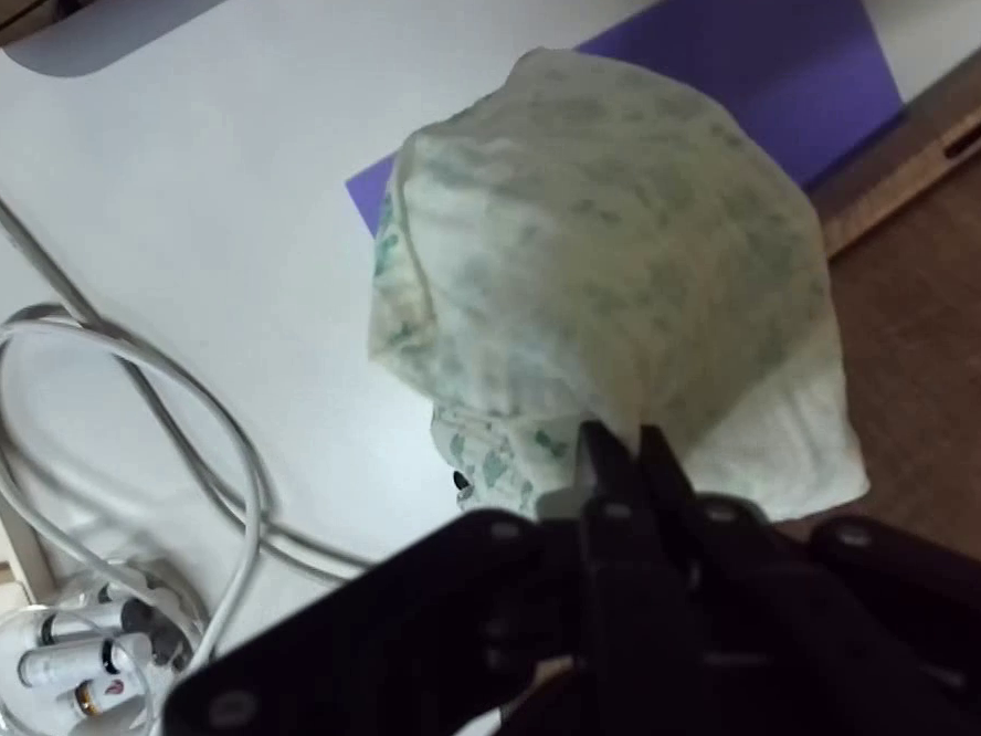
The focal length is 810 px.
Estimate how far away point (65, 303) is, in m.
0.480
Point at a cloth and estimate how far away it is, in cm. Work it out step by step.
Location: (603, 264)
Opposite edges: (373, 280), (827, 286)
Size in pixels = sqrt((827 - 373)**2 + (286 - 280)**2) = 454 px
True size ~ 9.7 cm
Depth = focal length * true size / size in pixels = 810 * 9.7 / 454 = 17.3 cm
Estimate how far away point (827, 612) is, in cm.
9.6
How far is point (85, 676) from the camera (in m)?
0.499
